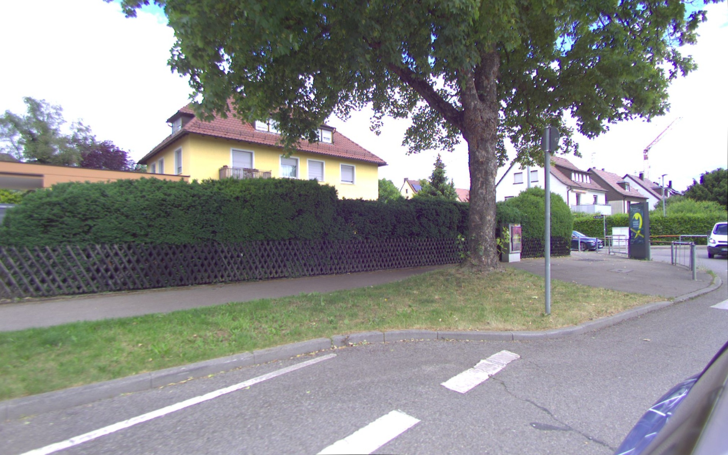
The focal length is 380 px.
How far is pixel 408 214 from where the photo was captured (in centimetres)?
1197

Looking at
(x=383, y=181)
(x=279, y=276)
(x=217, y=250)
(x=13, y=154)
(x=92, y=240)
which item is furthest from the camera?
(x=383, y=181)

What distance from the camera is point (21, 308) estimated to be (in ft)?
19.8

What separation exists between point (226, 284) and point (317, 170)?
19.5 meters

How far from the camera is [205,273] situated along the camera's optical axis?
8.21 metres

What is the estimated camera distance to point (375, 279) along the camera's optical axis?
9136 mm

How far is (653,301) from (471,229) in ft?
12.4

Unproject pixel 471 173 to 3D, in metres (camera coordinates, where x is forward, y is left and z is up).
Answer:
(9.53, -2.84, 1.20)

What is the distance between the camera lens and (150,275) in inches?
300

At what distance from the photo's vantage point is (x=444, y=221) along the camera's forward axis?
1294cm

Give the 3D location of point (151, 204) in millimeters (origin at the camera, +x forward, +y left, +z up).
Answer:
(7630, 4218, 358)

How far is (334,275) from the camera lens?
33.0 feet

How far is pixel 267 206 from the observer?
912 cm

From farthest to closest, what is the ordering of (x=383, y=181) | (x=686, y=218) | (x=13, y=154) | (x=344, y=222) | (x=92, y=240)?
(x=383, y=181)
(x=686, y=218)
(x=13, y=154)
(x=344, y=222)
(x=92, y=240)

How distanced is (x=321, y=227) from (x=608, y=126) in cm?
889

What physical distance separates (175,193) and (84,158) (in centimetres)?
2834

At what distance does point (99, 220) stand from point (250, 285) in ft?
10.1

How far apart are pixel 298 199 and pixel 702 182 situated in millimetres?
51920

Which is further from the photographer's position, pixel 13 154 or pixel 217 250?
pixel 13 154

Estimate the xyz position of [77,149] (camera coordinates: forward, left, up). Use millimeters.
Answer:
(29668, 22240, 5556)

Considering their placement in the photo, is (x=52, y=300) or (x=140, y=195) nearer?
(x=52, y=300)

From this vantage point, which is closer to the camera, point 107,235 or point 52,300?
point 52,300

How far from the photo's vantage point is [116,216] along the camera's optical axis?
24.0 feet
